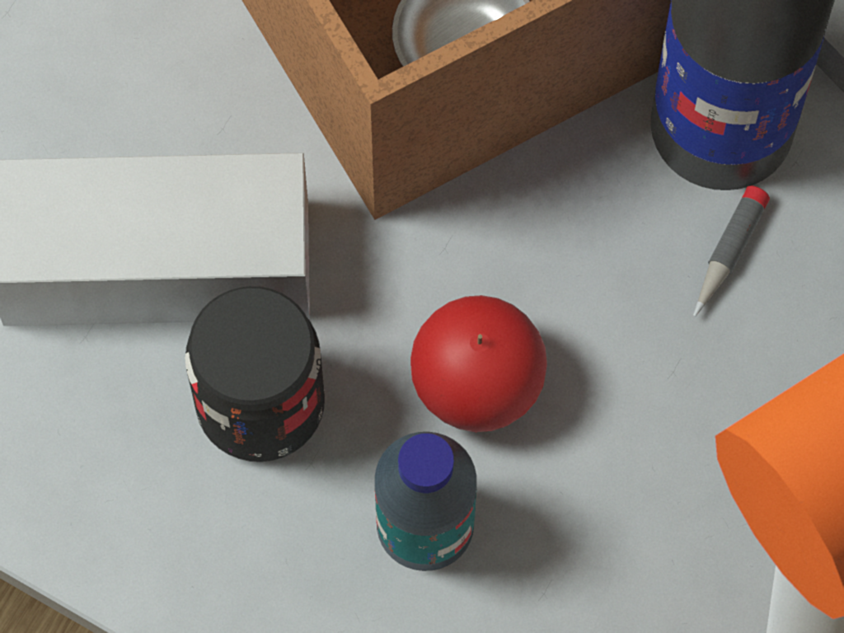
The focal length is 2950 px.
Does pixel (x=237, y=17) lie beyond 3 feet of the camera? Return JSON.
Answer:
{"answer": true}
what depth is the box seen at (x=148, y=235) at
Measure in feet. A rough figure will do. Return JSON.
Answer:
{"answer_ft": 6}
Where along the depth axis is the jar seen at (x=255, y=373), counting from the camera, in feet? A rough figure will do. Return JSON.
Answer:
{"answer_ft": 5}
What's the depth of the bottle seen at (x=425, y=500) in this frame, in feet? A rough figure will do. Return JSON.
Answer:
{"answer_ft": 5}
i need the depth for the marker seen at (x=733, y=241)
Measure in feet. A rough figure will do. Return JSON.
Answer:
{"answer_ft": 6}
